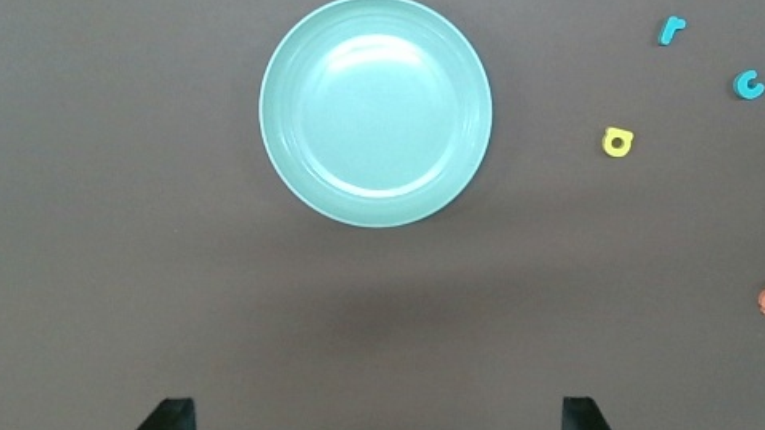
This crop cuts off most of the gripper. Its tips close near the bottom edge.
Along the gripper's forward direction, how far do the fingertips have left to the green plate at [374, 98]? That'd be 0.389 m.
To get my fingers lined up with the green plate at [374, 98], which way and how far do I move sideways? Should be 0.031 m to the left.
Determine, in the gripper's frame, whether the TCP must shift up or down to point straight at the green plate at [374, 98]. Move up.
